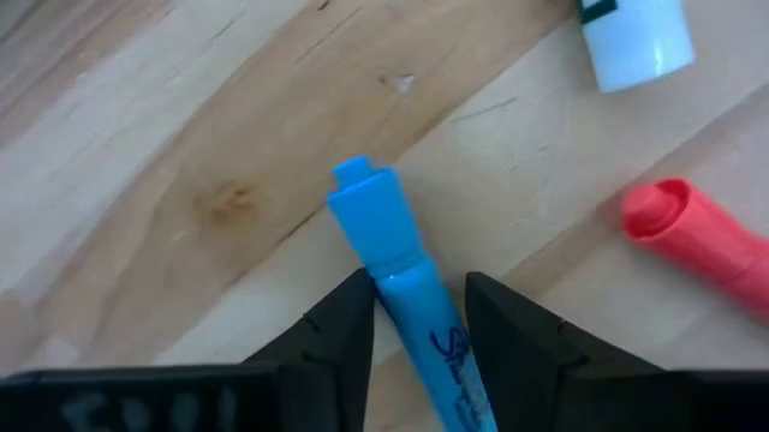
(1) Suppose this photo were printed on window glass so it reads correctly from indoors. Seen from outdoors, is the pink marker at column 703, row 240 to the right or left of the blue marker at column 391, row 240?
Solution: left
(2) If columns are counted from the image's right edge, is the pink marker at column 703, row 240's column number minus the blue marker at column 391, row 240's positive or negative?
Solution: negative
